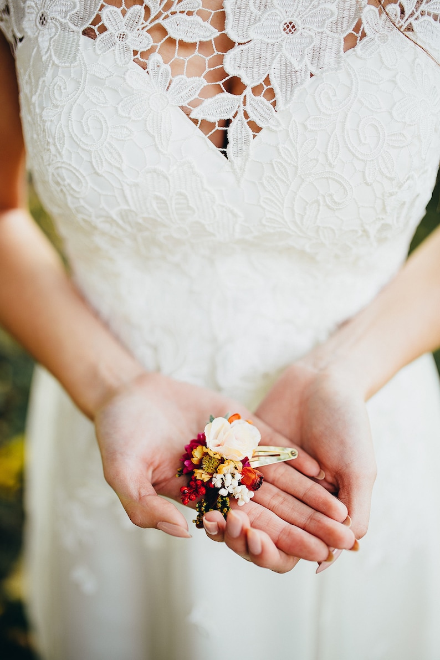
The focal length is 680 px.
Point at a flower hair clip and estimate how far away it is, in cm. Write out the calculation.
Position in the image: (226, 465)
Opposite edges: (183, 503), (259, 433)
Span in the image = sqrt((259 - 183)^2 + (503 - 433)^2) = 103 px
Physical span: about 5.2 cm
Depth = focal length * physical span / span in the image = 680 * 5.2 / 103 = 34.3 cm
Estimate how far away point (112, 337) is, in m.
0.428
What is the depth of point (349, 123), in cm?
34.1
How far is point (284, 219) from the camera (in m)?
0.365
